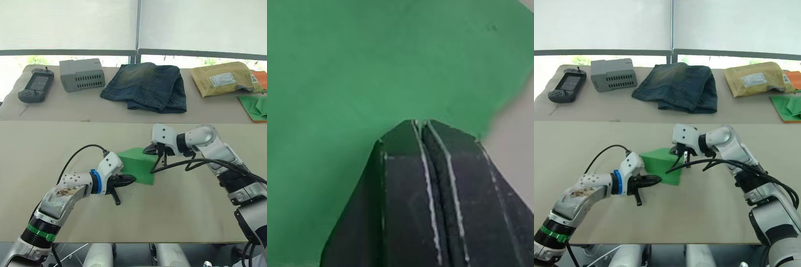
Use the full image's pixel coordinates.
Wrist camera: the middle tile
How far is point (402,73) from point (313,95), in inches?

0.9 inches.

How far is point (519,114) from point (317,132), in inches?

1.9 inches.

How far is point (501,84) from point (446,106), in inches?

0.6 inches.

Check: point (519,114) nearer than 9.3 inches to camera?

Yes.

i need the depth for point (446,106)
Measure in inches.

4.5 inches.

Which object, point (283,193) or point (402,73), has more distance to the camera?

Point (402,73).

